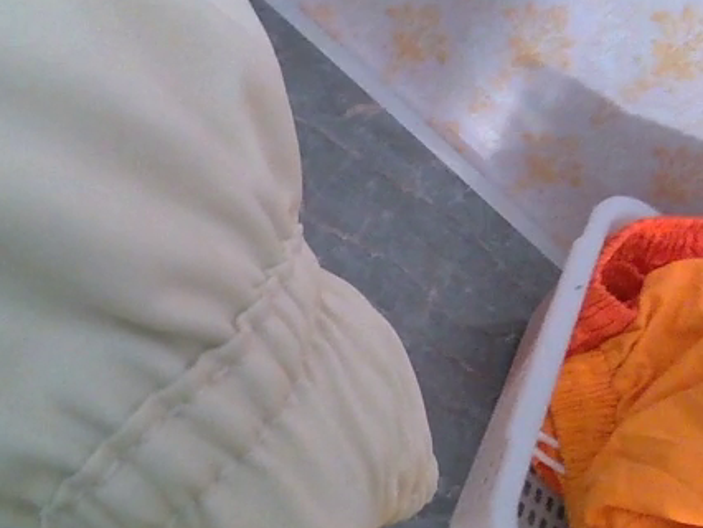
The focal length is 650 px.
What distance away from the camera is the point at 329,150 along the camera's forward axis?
472 millimetres

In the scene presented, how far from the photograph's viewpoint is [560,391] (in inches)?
15.83

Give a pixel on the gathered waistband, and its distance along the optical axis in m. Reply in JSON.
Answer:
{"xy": [248, 439], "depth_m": 0.065}

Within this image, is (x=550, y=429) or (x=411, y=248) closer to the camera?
(x=550, y=429)

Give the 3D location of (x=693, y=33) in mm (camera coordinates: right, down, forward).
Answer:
(208, -140, 416)

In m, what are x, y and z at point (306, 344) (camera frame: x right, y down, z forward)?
(-0.005, 0.009, 0.074)

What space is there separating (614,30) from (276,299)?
0.434 meters

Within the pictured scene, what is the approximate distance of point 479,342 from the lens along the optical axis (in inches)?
17.99

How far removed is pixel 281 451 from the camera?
0.219 ft

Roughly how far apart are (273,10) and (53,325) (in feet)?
1.629

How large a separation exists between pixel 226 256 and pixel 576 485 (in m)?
0.365

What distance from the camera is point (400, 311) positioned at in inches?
17.27

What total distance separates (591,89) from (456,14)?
4.35 inches

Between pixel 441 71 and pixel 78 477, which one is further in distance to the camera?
pixel 441 71

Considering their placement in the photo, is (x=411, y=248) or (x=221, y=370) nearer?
(x=221, y=370)

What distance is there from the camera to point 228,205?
69 millimetres

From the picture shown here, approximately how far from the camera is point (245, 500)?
0.062 meters

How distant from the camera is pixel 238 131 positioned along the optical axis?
0.072m
